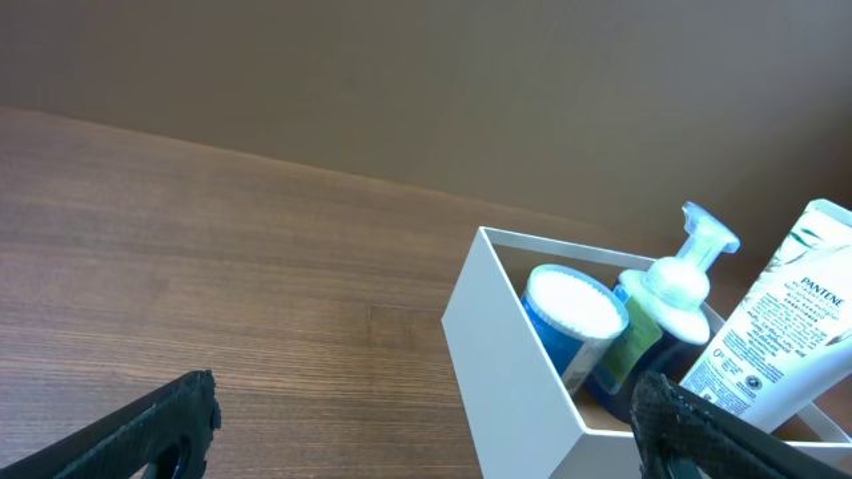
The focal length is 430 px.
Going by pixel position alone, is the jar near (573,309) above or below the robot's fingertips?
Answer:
Above.
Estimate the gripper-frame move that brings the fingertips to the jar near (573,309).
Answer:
0.110 metres right, 0.116 metres down, 0.197 metres forward.
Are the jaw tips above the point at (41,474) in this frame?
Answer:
Yes.
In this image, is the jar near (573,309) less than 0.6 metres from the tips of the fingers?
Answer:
Yes.
